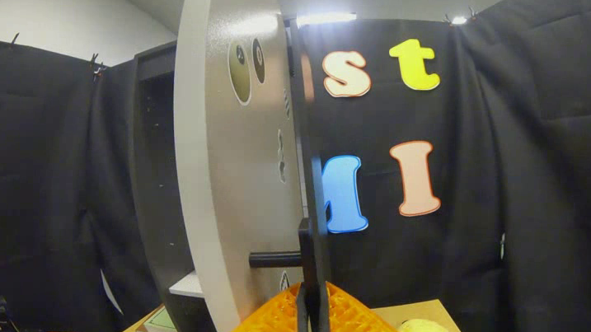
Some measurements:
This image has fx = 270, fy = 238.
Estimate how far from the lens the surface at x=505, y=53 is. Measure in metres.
0.714 m
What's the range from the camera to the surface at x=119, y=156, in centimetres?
90.2 cm
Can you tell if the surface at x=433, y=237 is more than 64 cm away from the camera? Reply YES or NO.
YES
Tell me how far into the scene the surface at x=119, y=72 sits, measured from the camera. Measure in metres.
0.924 m
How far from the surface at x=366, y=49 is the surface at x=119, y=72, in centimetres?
110.1 cm
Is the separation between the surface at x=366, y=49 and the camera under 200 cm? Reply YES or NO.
YES
